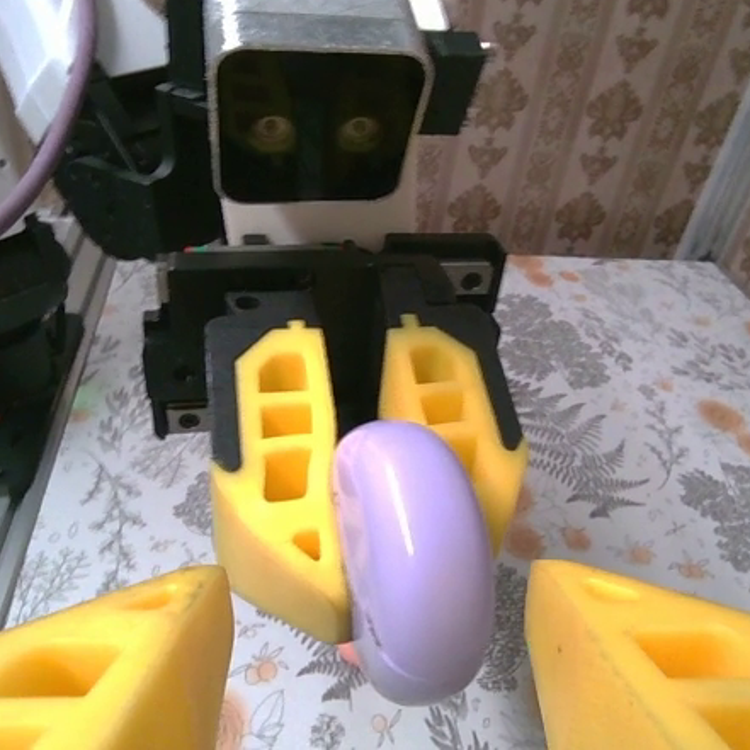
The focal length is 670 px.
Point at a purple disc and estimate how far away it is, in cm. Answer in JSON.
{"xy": [410, 555], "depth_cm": 10.5}
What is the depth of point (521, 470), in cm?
14.1
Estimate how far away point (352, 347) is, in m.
0.187
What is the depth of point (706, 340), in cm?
68.6
